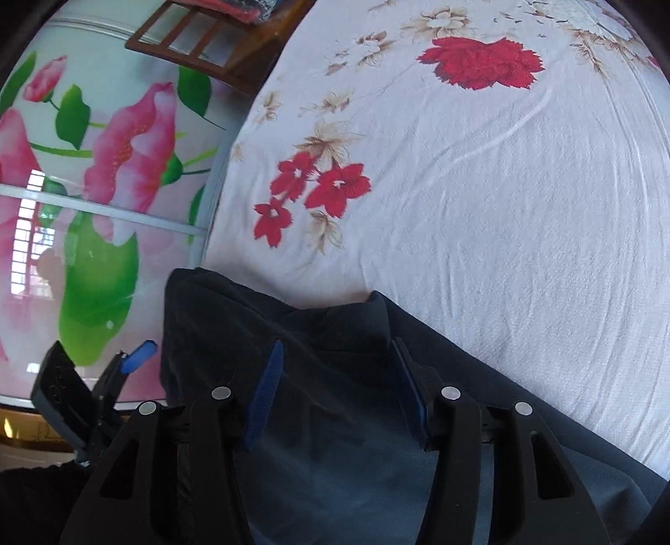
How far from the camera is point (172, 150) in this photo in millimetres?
875

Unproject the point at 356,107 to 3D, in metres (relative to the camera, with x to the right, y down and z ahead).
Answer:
(0.017, -0.145, 0.181)

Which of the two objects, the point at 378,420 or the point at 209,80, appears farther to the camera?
the point at 209,80

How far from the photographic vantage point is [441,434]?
6.4 centimetres

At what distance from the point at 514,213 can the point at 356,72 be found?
19.6 centimetres

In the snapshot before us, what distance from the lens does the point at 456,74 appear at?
5.11 inches

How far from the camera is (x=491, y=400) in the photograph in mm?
92

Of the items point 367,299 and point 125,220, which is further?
point 125,220

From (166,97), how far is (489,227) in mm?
1328

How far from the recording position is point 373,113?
16.9 cm

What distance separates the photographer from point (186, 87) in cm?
80.4

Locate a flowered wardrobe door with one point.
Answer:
(84, 168)

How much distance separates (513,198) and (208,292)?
0.23 metres

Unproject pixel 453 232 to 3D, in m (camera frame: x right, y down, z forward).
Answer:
(0.064, -0.026, 0.129)

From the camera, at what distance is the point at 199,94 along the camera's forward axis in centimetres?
87.5

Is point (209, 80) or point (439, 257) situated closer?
point (439, 257)

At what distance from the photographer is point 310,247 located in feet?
0.62

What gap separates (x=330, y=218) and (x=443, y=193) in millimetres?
81
